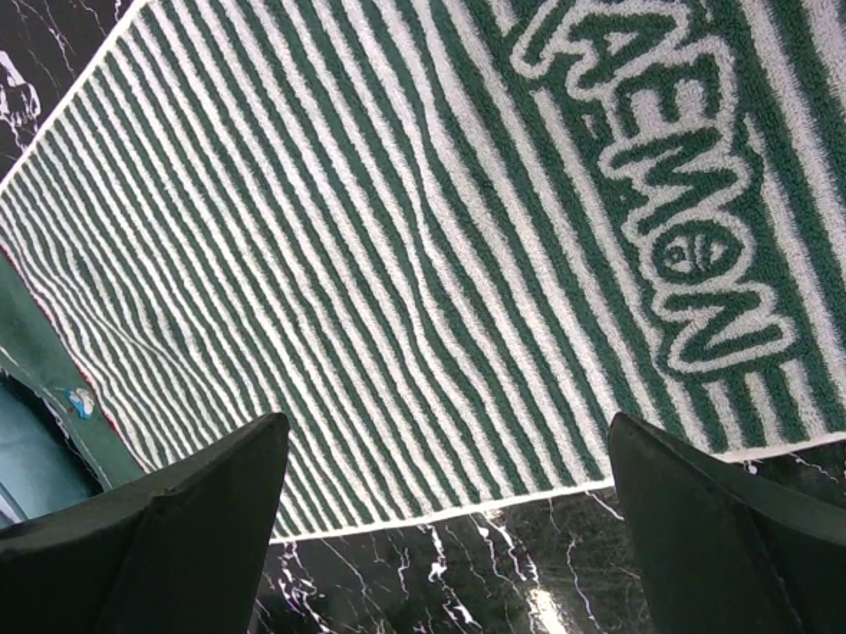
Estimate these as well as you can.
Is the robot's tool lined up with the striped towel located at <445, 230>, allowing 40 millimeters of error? No
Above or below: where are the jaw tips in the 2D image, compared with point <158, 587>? Above
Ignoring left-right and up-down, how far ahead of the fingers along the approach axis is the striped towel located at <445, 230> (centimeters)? 15.0 centimeters
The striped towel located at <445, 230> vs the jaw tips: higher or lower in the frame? Higher
